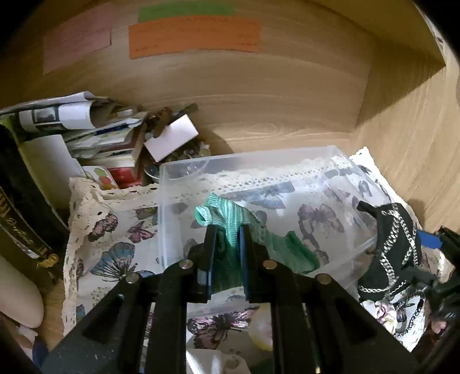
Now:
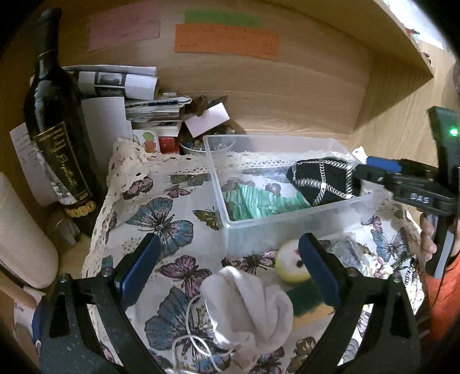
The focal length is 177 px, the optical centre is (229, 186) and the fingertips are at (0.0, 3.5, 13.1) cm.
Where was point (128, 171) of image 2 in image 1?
[87, 211]
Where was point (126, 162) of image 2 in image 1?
[84, 202]
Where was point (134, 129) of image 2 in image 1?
[83, 166]
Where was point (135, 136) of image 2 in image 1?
[87, 173]
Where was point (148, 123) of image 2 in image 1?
[99, 155]
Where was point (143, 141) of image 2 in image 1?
[97, 177]
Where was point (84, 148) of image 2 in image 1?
[34, 199]
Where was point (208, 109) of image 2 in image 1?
[169, 126]
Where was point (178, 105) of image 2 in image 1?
[126, 130]
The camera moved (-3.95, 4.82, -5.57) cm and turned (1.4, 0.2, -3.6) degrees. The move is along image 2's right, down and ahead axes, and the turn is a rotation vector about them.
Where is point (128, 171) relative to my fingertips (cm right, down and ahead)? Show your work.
Match in image 1: (87, 211)
Lens distortion: too large to triangulate
Depth by eye ≈ 23.2 cm
Right of the camera ≈ -15.1 cm
Down from the camera ≈ -2.2 cm
From the fingertips = (right, down, depth) - fingertips = (-15.1, -2.2, 23.2) - (0.0, 3.5, 13.1) = (-15.1, -5.7, 10.1) cm
Would closing now pinch that exact spot? no
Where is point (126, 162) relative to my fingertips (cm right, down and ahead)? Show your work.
Match in image 1: (84, 202)
Lens distortion: too large to triangulate
Depth by eye ≈ 22.6 cm
Right of the camera ≈ -15.0 cm
Down from the camera ≈ -3.5 cm
From the fingertips = (right, down, depth) - fingertips = (-15.0, -3.5, 22.6) - (0.0, 3.5, 13.1) = (-15.0, -7.0, 9.5) cm
Would closing now pinch that exact spot? no
